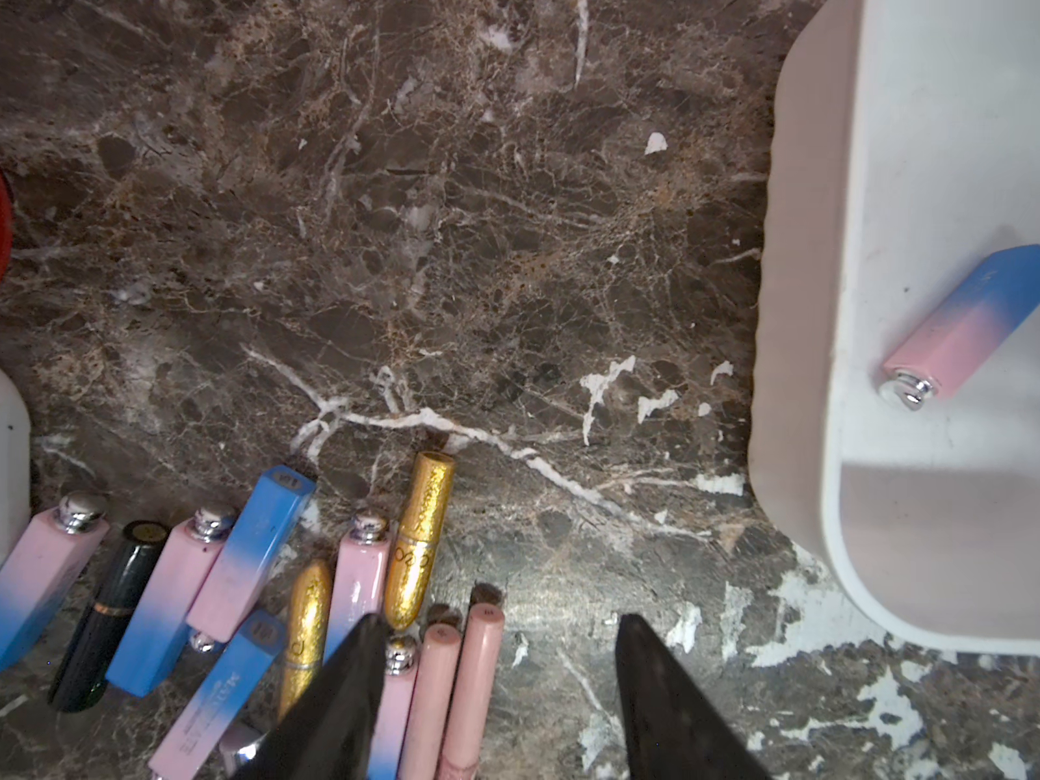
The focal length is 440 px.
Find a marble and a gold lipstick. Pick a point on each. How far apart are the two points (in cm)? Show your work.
Marble: at (361, 245), depth ~ 19.7 cm
Gold lipstick: at (413, 554), depth ~ 18.9 cm
Offset across the image ~ 12.9 cm
Depth offset = 19.7 - 18.9 = 0.8 cm
Distance = sqrt(offset across the image**2 + depth offset**2) = sqrt(12.9**2 + 0.8**2) = 12.9 cm
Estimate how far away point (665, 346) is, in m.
0.203
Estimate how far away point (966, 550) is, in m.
0.197
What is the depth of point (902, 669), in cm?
21.7
